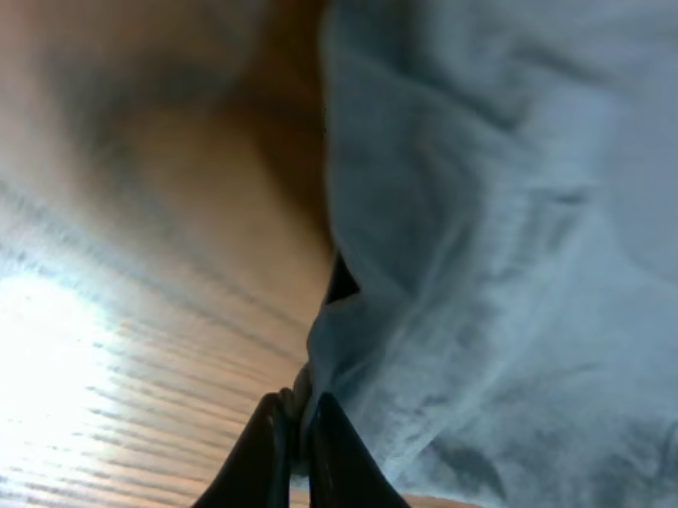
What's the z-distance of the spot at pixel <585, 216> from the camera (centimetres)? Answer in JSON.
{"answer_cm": 21.1}
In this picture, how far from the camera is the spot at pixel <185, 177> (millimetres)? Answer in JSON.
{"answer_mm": 147}
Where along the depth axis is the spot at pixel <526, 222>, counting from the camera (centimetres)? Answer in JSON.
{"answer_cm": 20.1}
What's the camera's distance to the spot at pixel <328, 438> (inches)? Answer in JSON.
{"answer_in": 2.8}
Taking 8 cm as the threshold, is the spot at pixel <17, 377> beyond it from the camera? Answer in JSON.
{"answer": true}
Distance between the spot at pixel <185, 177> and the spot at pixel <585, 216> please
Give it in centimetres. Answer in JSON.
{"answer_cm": 17.1}
